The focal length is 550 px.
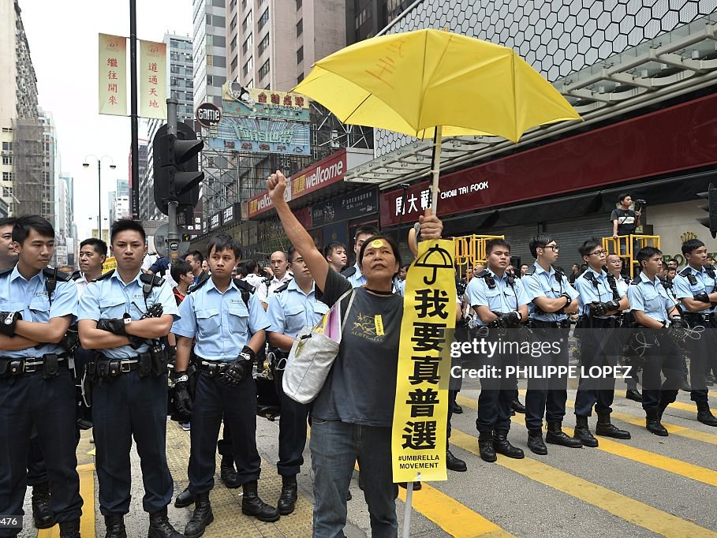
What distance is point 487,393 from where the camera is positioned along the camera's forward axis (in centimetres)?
556

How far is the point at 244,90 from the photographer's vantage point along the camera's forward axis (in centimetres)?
2987

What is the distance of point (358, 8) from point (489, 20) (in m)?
22.8

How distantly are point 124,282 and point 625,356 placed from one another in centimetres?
571

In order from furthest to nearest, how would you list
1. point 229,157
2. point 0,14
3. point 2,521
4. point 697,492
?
point 0,14
point 229,157
point 697,492
point 2,521

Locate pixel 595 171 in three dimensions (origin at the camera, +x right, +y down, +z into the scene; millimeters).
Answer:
(6097, -2510, 14182)

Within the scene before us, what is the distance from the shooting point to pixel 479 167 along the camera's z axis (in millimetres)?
18553

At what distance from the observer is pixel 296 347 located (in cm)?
306

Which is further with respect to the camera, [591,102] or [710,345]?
[591,102]

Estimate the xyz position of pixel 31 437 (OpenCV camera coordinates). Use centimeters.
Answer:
(-214, 110, 361)

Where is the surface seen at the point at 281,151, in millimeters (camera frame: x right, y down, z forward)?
(-4224, -6449, 30134)

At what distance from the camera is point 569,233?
15.4 metres

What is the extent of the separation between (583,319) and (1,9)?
96.7m

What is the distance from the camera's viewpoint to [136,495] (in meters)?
4.57

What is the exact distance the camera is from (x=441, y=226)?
3175 mm

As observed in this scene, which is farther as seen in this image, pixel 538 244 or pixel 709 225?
pixel 709 225

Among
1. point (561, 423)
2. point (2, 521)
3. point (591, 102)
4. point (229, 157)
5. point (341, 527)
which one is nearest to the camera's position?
point (341, 527)

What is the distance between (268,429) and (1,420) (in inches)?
139

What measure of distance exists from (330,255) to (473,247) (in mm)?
9777

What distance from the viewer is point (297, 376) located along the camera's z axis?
2934 millimetres

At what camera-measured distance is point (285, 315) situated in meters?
4.80

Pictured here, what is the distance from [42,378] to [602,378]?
207 inches
